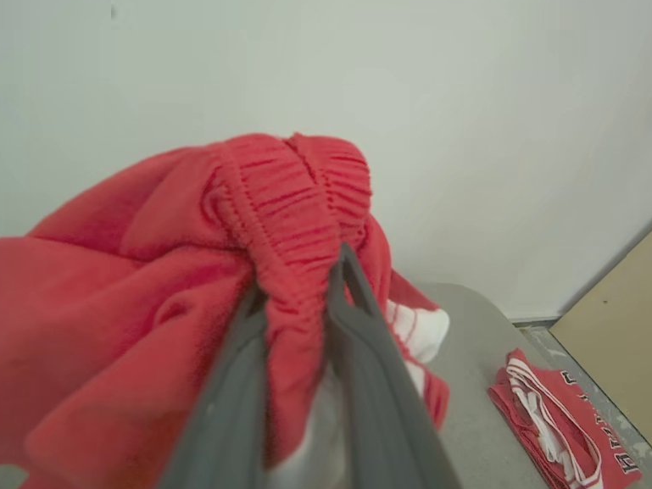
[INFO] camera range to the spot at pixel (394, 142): 0.657 m.
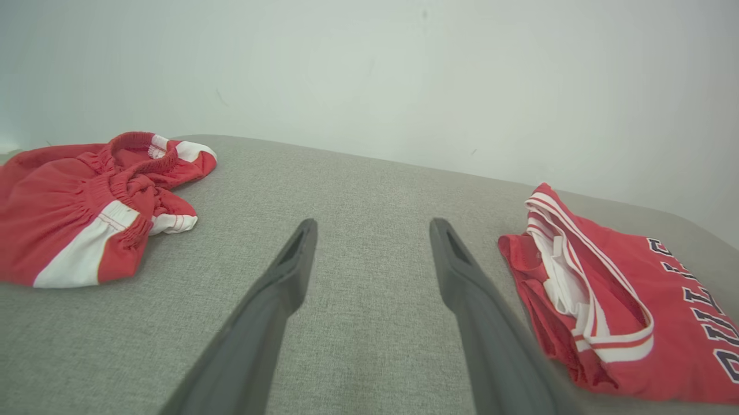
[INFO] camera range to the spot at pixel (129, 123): 0.632 m.
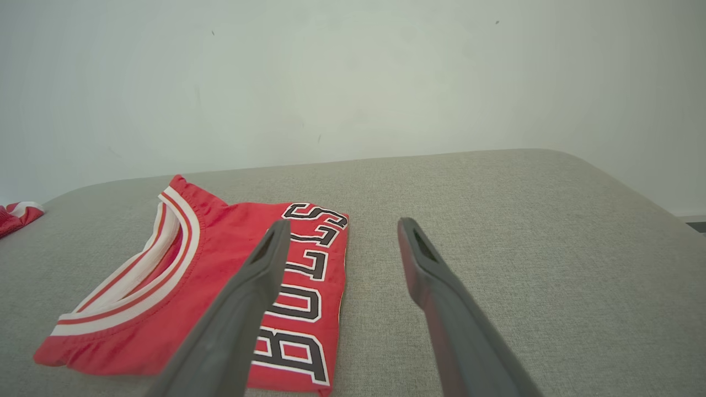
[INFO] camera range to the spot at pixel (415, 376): 0.176 m.
